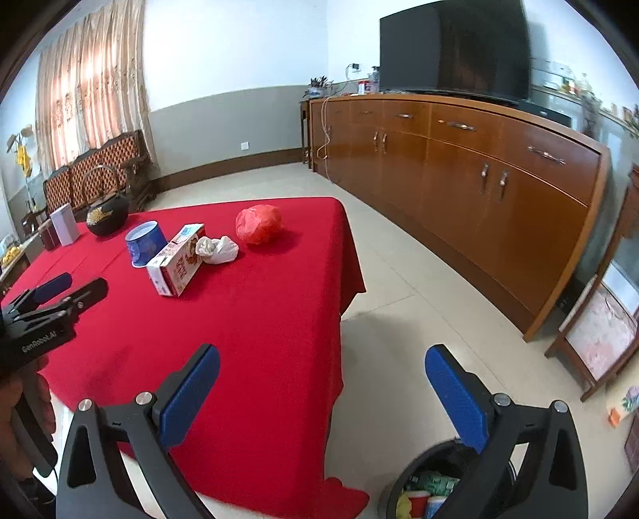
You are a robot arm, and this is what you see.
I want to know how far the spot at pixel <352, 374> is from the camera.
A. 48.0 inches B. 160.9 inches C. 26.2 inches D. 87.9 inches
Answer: C.
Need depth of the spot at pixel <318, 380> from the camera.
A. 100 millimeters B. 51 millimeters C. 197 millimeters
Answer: C.
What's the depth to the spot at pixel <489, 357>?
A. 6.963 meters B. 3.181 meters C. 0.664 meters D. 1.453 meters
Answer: C.
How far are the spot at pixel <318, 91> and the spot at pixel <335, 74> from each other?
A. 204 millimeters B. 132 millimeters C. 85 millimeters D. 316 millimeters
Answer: D.
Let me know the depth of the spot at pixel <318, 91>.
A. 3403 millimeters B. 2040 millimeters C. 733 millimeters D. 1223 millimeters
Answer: B.
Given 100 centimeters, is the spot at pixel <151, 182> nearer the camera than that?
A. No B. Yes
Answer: A.
